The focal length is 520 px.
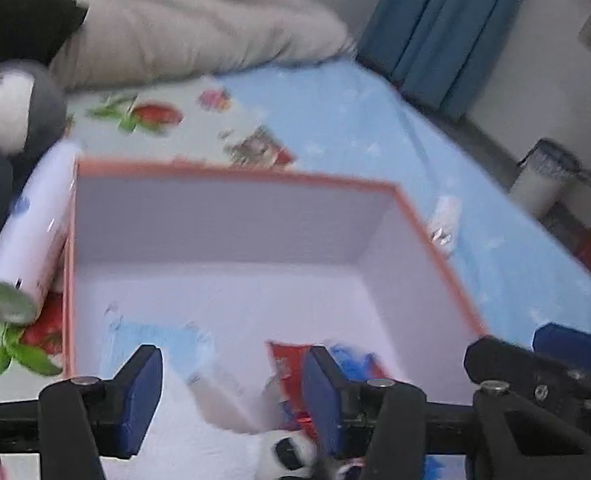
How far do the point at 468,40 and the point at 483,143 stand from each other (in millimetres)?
487

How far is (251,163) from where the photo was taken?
0.653 metres

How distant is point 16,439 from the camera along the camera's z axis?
8.2 centimetres

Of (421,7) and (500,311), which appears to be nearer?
(500,311)

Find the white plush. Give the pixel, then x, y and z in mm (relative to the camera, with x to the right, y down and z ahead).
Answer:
[194,447], at (-64, 137, 317)

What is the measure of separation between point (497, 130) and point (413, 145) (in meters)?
1.693

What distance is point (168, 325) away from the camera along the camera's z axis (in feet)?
1.432

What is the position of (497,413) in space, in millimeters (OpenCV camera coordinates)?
(39, 32, 89)

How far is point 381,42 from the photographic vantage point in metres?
2.428

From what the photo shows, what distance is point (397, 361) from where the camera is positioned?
0.490 m

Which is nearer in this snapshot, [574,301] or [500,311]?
[500,311]

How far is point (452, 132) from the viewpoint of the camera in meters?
2.312

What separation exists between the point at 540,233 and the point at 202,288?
23.54 inches

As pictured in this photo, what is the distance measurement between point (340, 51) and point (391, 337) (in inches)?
27.80

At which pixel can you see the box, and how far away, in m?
(436, 260), 0.448 m

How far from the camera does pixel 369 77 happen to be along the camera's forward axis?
0.996 meters

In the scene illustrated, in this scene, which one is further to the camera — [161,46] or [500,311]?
[161,46]

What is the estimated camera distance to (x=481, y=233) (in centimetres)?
72.4

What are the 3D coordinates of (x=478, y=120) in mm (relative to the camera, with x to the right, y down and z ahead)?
(896, -573, 2364)
